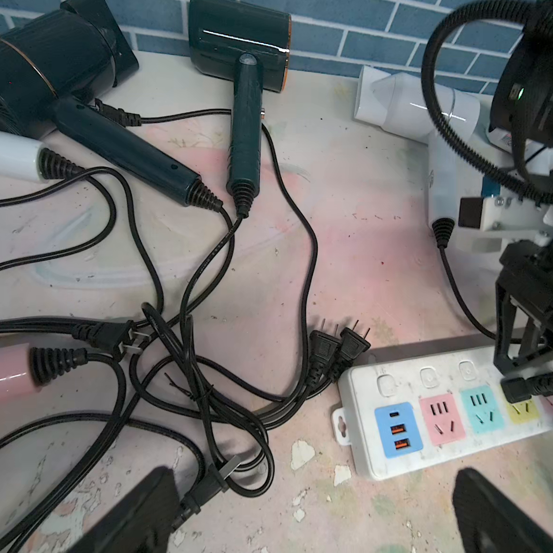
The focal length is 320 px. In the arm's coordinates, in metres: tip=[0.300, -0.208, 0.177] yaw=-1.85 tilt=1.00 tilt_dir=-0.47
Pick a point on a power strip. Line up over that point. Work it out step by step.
Power strip: at (364, 412)
Going straight down, the gripper lands at: (252, 472)
Gap right in the image ≈ 0.079 m
Gap up in the image ≈ 0.037 m
Image right, in the arm's axes = (cos(yaw), sin(yaw)) = (cos(-1.85), sin(-1.85)) = (-0.276, -0.961)
Image up, in the arm's axes = (-sin(yaw), cos(yaw)) = (0.961, -0.276)
Move = gap right × image right + gap up × image up = 0.079 × (-0.276, -0.961) + 0.037 × (0.961, -0.276) = (0.014, -0.086) m
New position = tip + move = (0.300, -0.208) + (0.014, -0.086) = (0.314, -0.294) m
Distance to move = √(0.014² + (-0.086)²) = 0.087 m
Lined up to begin with (within 0.02 m)? 0.087 ≥ 0.02, so no
